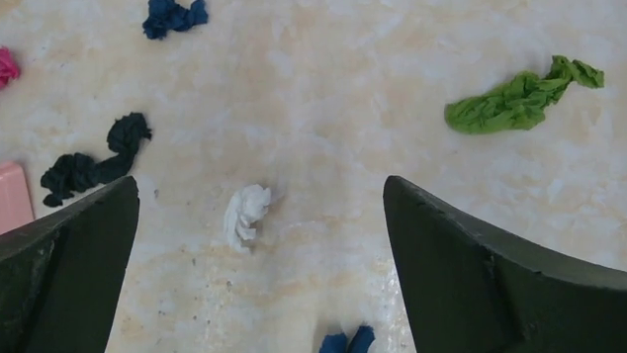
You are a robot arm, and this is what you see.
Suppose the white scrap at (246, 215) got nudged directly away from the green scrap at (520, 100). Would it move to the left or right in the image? Left
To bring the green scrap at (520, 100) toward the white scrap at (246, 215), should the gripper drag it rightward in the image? No
